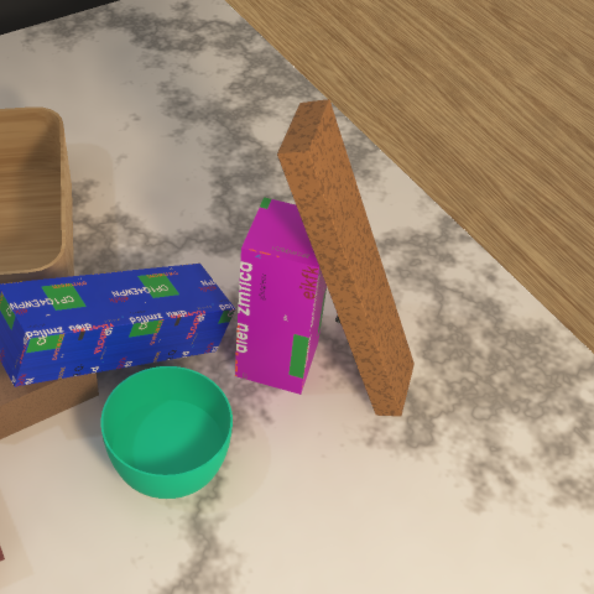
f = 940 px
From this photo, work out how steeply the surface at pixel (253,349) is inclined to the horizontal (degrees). 90
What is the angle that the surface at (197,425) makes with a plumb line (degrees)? 90
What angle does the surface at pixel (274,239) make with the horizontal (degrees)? 0
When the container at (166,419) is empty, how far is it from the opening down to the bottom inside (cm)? 3.7
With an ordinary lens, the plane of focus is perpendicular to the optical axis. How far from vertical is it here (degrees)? 49
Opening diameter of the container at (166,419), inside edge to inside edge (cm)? 9.3
